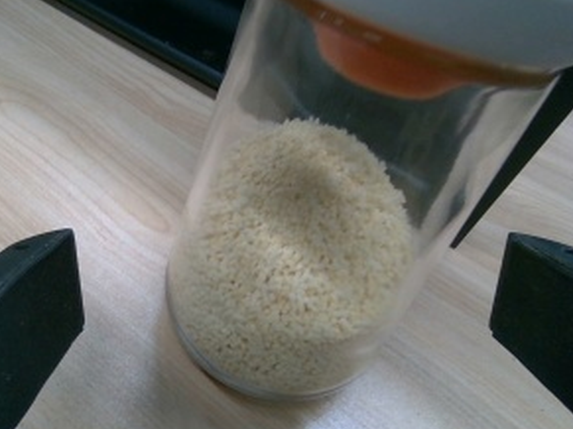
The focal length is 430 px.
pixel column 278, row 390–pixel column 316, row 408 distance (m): 0.014
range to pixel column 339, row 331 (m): 0.061
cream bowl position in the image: Cream bowl not visible
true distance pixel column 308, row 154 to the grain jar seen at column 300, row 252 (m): 0.014
